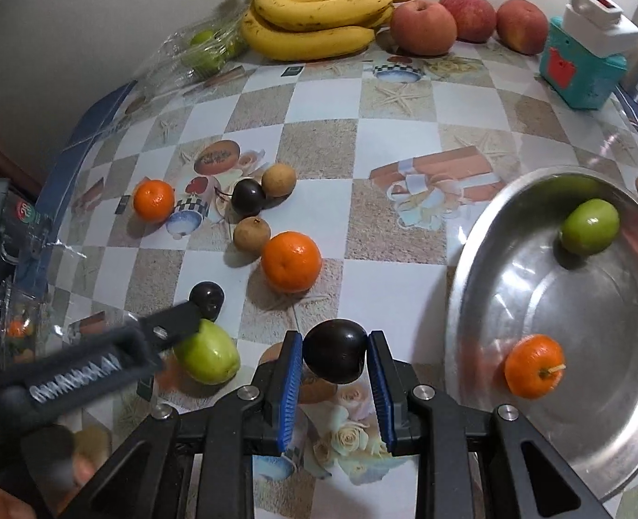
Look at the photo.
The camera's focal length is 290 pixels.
What's the range from the camera to the little orange seen at (534,367) in cm?
Answer: It's about 11.1 centimetres away.
Next: the dark plum seen at (336,350) or the checkered worktop seen at (324,142), which is closer to the camera?
Answer: Should be the dark plum.
Camera-to-pixel (431,378) range in cm?
Answer: It's about 14.9 centimetres away.
Tell me the distance from the viewpoint to pixel (295,95). In cm, please.
Answer: Somewhere near 24.9 centimetres.
How far apart are the checkered worktop seen at (324,142) and the little orange seen at (534,367) in real space, point to point in cm?
Answer: It comes to 21.7 centimetres.
